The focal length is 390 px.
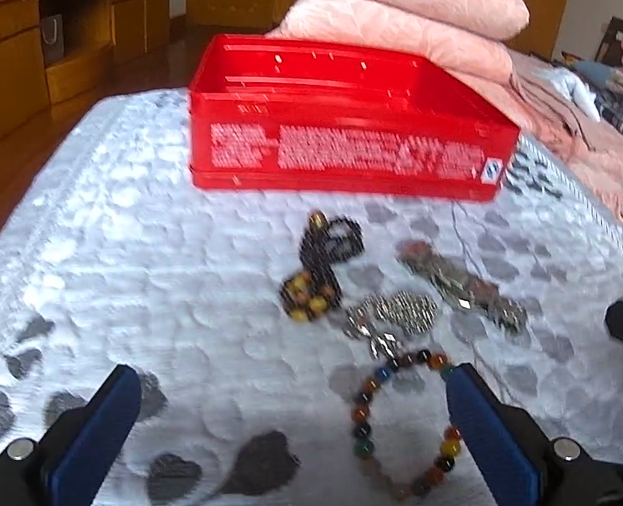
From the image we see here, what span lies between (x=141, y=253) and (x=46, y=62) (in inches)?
73.37

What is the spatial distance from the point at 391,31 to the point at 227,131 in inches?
33.12

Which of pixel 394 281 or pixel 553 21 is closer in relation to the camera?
pixel 394 281

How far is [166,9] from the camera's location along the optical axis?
231.1 centimetres

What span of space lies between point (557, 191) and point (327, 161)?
26.3cm

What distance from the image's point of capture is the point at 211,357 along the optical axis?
164 millimetres

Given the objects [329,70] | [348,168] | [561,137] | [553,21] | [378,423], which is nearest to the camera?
[378,423]

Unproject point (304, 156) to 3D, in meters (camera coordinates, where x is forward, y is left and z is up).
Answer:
(0.253, 0.004, 0.064)

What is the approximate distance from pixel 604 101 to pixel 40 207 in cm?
157.4

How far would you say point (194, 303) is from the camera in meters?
0.19

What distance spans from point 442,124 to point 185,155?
0.20m

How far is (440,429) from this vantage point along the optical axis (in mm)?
149

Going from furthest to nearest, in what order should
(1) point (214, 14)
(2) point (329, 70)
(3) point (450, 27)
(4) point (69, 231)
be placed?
(1) point (214, 14)
(3) point (450, 27)
(2) point (329, 70)
(4) point (69, 231)

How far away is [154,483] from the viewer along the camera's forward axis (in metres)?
0.12

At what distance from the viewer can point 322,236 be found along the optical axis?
0.22 meters

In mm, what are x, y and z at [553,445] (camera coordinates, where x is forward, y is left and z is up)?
(64, -53, -41)

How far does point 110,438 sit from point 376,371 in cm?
11.8

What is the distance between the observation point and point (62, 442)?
6.3 centimetres

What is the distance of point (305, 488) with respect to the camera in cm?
12.5

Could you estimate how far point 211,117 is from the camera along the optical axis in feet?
0.74

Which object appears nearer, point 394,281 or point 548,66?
point 394,281

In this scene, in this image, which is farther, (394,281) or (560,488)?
(394,281)

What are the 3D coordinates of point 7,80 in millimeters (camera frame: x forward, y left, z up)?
(1108, 1232, 726)
